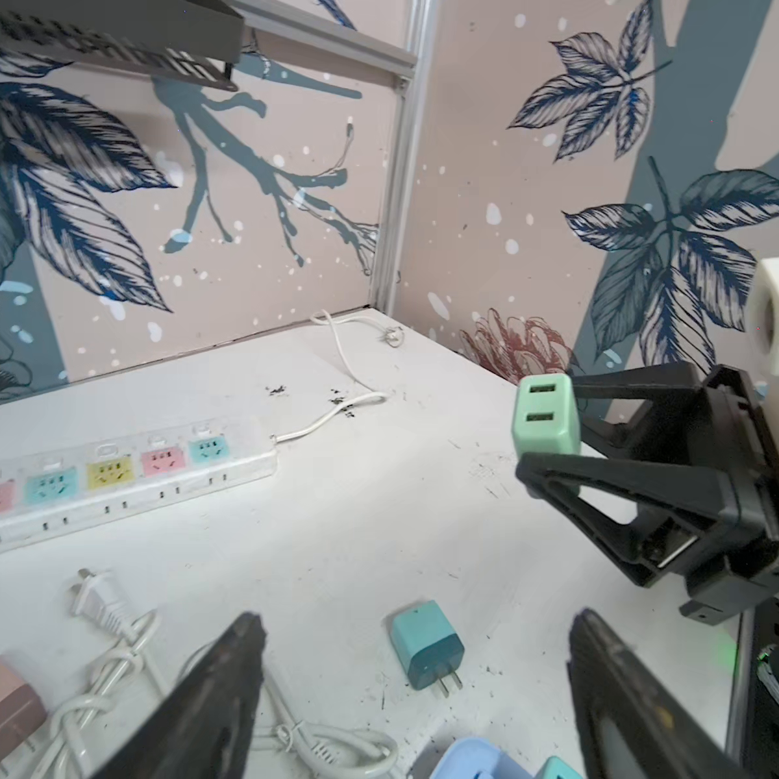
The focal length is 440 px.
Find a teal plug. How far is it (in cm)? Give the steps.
Position in the image: (427, 644)
Opposite edges: (401, 663), (458, 637)
Size in the image = sqrt((458 - 401)^2 + (663 - 637)^2) = 63 px
Physical size: about 4.5 cm
Distance from the camera = focal length * physical size / size in the image = 440 * 4.5 / 63 = 31.4 cm
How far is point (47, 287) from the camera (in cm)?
51.8
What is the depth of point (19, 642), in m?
0.301
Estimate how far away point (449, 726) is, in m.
0.306
